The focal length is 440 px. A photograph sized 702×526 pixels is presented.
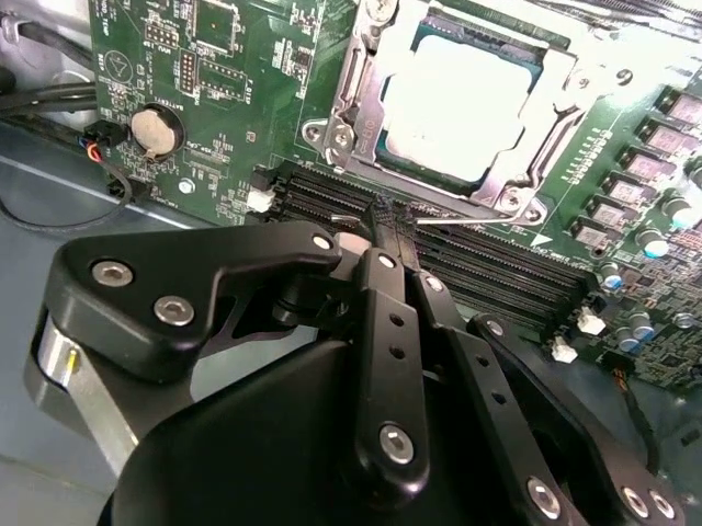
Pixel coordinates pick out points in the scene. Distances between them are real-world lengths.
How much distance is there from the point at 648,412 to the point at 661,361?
2.5 cm

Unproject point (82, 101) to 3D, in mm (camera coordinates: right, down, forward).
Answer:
(-123, -74, 199)

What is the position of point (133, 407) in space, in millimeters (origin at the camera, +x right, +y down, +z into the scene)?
(-32, 22, 65)

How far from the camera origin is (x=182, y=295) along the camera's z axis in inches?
2.94

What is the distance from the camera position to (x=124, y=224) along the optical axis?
0.200m

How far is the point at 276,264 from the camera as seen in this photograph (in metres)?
0.098

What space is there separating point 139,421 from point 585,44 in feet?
0.515

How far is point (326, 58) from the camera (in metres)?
0.157

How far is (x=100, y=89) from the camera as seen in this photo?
7.25 inches

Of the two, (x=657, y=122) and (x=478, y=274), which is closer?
(x=657, y=122)

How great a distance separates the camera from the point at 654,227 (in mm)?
166

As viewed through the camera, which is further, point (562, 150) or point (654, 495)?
point (562, 150)

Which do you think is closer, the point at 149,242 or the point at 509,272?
the point at 149,242

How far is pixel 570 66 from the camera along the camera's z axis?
0.449 ft

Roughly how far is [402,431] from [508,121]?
0.398ft

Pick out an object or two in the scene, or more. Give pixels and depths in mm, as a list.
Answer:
- cpu (455, 104): 149 mm

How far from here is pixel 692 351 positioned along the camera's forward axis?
19.6 centimetres

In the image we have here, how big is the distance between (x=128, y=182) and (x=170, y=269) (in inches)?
5.45
